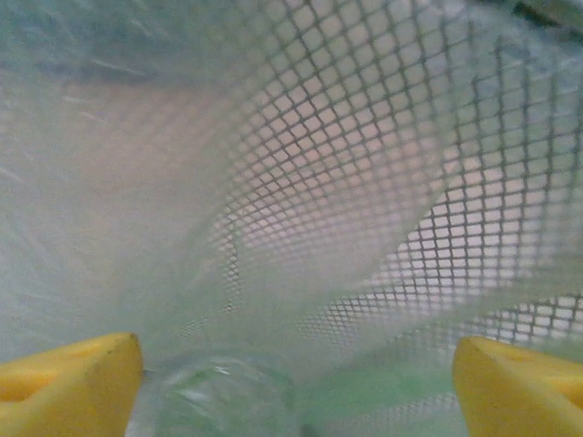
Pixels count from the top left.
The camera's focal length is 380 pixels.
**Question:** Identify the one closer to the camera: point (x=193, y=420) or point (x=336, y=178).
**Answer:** Point (x=193, y=420).

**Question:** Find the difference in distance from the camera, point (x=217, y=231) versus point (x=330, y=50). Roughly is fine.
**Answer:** 99 mm.

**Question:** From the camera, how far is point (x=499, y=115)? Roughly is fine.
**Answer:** 282 mm.

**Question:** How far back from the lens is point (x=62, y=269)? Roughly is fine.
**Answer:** 282 mm.

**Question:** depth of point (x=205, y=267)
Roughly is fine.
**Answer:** 307 mm.

